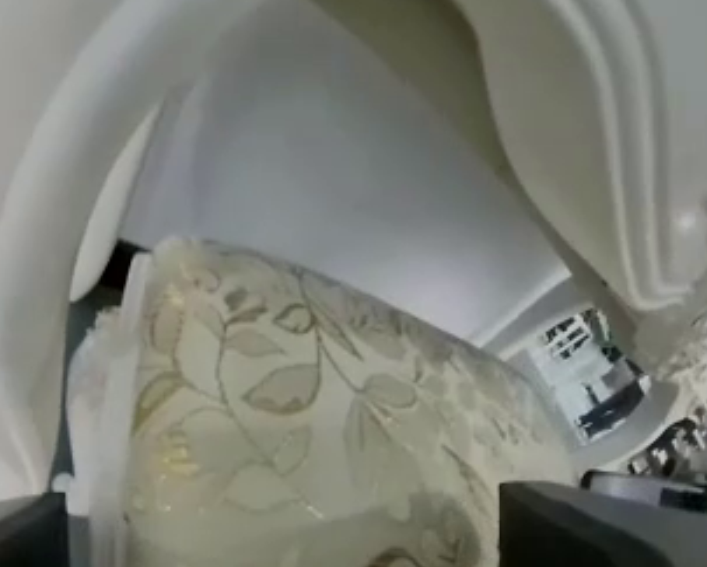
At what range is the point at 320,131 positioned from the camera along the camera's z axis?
1.644 ft

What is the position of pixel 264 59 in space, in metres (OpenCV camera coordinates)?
(-0.103, -0.288, 0.410)

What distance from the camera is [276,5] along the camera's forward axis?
36.9cm

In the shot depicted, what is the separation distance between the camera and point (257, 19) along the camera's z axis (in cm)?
37.4

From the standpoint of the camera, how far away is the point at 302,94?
456 mm

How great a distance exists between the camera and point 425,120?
20.92 inches

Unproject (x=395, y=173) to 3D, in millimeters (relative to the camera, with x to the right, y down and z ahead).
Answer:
(71, -180, 583)

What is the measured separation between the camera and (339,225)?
626 millimetres

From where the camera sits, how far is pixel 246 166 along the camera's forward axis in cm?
50.4

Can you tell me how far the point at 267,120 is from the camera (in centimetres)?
46.6

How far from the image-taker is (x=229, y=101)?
432 millimetres

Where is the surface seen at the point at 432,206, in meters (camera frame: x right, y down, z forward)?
(0.145, -0.141, 0.651)

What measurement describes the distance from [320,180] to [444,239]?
0.946ft
